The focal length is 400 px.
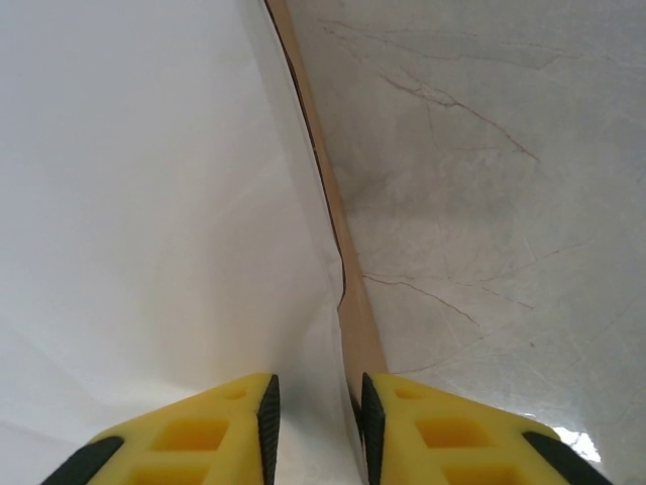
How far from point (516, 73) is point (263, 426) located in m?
0.111

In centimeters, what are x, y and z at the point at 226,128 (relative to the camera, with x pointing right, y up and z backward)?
(-2.9, 3.7, -12.8)

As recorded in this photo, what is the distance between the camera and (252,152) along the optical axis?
128 mm

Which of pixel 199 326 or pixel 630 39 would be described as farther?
pixel 199 326

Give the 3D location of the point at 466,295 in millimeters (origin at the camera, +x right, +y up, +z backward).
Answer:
(49, -17, -130)

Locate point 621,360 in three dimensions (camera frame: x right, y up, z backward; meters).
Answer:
(0.094, -0.036, -0.121)

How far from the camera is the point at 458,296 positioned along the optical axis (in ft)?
0.428

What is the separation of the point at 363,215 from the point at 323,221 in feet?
0.047

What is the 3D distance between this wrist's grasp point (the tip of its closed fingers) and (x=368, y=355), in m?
0.049

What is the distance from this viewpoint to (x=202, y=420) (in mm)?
69

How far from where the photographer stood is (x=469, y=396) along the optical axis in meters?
0.138

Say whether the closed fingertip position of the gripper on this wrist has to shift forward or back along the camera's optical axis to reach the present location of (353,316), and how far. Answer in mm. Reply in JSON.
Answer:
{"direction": "forward", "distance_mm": 41}

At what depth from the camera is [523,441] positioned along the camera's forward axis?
6.0cm

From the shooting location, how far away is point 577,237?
116mm

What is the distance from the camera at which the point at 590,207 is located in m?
0.113

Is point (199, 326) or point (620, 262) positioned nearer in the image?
point (620, 262)

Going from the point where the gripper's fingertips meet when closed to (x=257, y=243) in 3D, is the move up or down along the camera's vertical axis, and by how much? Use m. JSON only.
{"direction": "up", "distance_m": 0.035}

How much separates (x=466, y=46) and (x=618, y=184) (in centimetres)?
5.8

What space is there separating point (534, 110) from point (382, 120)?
43 mm

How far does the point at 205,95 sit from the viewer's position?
0.415 feet

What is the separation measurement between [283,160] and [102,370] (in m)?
0.099

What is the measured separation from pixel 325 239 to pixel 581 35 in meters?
0.089

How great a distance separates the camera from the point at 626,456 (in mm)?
127

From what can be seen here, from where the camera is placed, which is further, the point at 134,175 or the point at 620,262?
the point at 134,175

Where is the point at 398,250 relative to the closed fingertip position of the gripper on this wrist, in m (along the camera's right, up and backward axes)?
(0.026, 0.033, -0.040)
